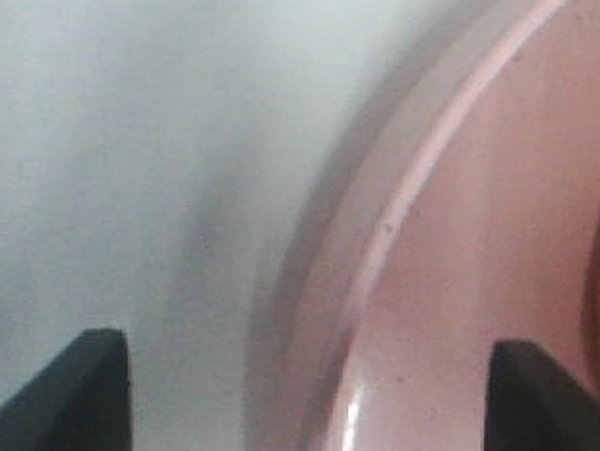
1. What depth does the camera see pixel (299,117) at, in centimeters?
Estimated at 14.2 centimeters.
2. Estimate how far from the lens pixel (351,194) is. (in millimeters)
Depth: 148 millimeters.
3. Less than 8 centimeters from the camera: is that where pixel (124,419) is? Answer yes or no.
No
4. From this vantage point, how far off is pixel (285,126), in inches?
Roughly 5.5 inches.
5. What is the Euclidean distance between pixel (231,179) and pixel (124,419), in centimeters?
My estimate is 4.0 centimeters.
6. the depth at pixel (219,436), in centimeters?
Depth: 14.5 centimeters.
